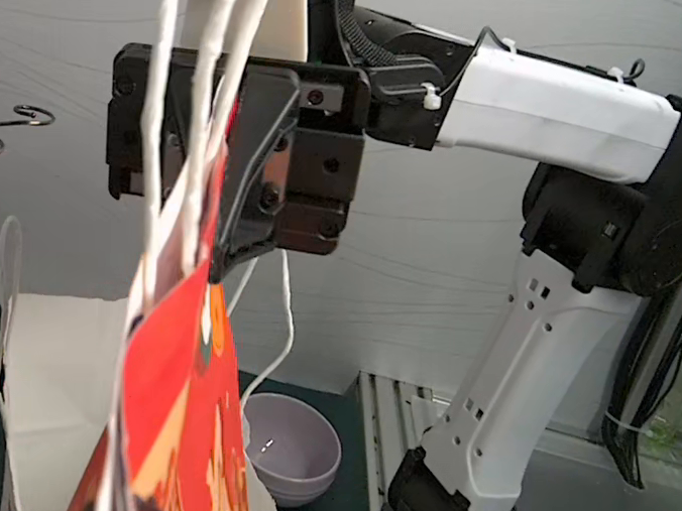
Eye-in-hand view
**How far are the spot at (x=566, y=268) and the spot at (x=561, y=284) from each other? Answer in cm. Number only.**
1.1

**Okay, the spot at (x=146, y=393) versus the spot at (x=504, y=465): which one's closer to the camera?**
spot at (x=146, y=393)

**What's the camera's distance to the spot at (x=462, y=434)? Answer in cm. Number only.**
62.3

**What's the distance to the spot at (x=489, y=476) from the camera position? Answer in cm. Number only.**
61.9

**Compute the depth of the spot at (x=566, y=268) in camera coordinates. Answer in cm. Number only.**
55.3

**I want to know how far the spot at (x=561, y=284) is from the camera. Answer in cm. Number only.**
55.6

